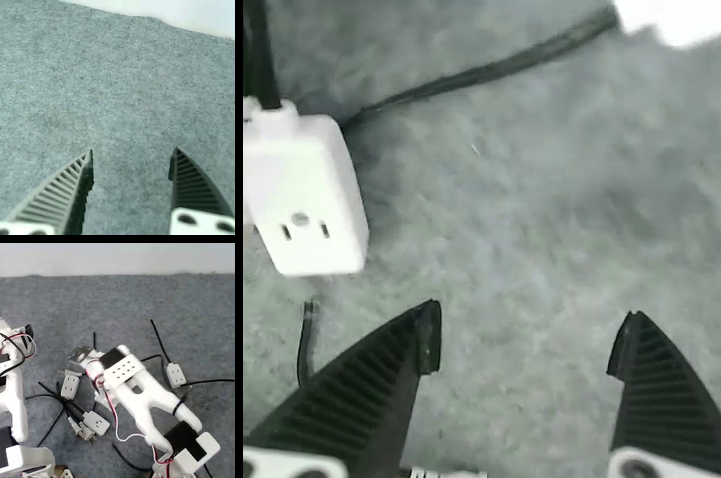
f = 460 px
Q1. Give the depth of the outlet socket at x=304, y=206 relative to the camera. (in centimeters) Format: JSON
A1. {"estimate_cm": 13.5}

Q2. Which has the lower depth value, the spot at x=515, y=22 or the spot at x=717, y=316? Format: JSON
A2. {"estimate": "spot at x=515, y=22"}

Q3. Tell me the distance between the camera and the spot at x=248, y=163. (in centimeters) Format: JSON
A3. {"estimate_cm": 12.6}

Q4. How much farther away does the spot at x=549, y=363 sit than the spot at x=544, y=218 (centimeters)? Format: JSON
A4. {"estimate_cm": 3.2}

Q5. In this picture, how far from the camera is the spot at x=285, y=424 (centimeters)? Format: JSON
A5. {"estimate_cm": 8.2}

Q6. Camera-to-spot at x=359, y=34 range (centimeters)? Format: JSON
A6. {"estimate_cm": 14.0}

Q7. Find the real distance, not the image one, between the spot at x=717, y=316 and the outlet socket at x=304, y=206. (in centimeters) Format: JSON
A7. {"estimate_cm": 16.1}

